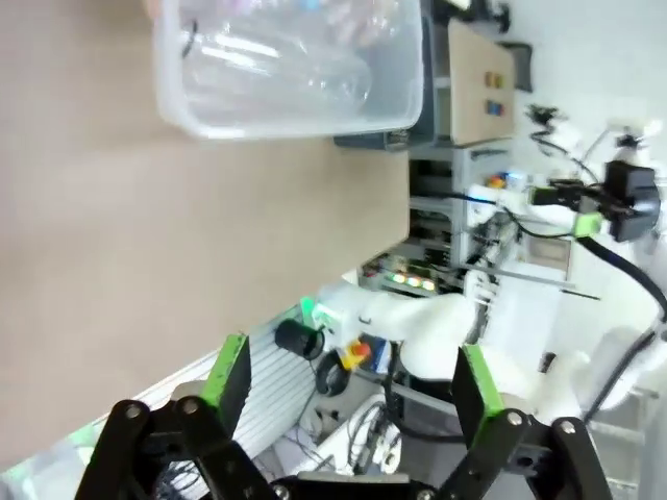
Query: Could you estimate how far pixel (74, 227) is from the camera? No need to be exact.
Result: ~395 millimeters.
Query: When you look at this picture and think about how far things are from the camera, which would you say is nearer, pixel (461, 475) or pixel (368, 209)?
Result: Pixel (461, 475).
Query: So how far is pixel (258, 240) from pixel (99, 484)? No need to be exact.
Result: ~588 millimeters.
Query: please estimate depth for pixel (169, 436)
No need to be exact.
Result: ~88 millimeters.
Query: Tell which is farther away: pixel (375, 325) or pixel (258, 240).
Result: Pixel (375, 325).
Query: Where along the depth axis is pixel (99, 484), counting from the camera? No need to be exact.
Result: ~65 millimeters.
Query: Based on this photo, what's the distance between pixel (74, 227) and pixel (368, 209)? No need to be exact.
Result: ~637 millimeters.
